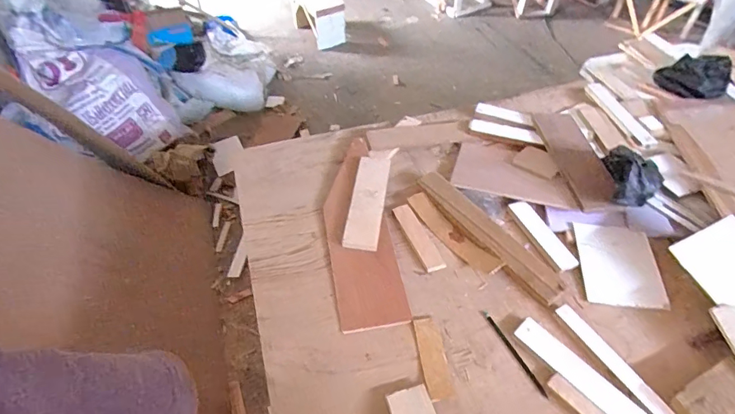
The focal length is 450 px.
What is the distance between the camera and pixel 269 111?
2377mm

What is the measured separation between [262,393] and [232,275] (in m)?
0.45

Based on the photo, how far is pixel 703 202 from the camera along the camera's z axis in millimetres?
965

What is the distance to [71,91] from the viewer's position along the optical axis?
5.772 feet

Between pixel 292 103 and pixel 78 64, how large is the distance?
1002 mm

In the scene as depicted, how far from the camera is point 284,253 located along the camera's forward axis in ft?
2.97

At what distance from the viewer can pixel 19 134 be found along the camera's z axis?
1.41 meters

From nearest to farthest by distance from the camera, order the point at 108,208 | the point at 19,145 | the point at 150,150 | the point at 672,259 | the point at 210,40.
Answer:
the point at 672,259
the point at 19,145
the point at 108,208
the point at 150,150
the point at 210,40

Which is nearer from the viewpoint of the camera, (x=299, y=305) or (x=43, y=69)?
(x=299, y=305)

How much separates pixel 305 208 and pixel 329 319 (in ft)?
0.87

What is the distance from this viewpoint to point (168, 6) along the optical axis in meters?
2.38

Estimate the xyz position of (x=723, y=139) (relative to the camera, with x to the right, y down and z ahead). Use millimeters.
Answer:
(847, -160, 1060)

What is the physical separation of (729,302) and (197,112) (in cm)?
217.2

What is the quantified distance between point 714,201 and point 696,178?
0.225ft

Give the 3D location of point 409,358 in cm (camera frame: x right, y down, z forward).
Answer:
(7.1, 25.8, 75.7)

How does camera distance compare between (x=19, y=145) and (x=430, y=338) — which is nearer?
(x=430, y=338)

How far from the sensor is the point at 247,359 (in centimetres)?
157.2

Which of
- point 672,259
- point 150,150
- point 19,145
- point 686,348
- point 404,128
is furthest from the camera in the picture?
point 150,150

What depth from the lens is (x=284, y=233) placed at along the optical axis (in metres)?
0.94

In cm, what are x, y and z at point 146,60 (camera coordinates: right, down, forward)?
(-101.4, -67.3, 204.3)

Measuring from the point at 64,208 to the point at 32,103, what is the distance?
1.334ft

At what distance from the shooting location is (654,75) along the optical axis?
1311mm

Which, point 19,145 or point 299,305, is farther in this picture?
point 19,145
